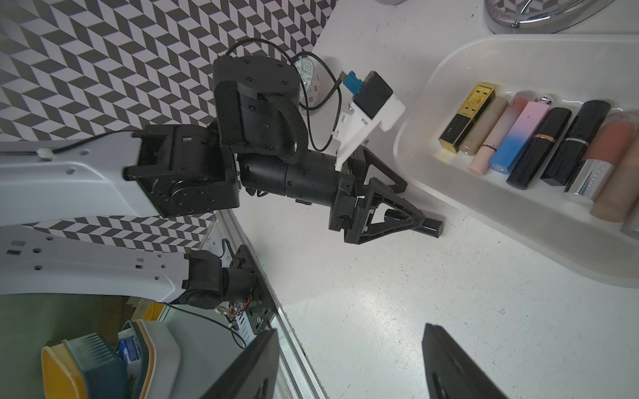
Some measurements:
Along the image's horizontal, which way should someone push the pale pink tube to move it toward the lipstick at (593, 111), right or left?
Right.

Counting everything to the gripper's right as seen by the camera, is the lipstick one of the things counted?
Yes.

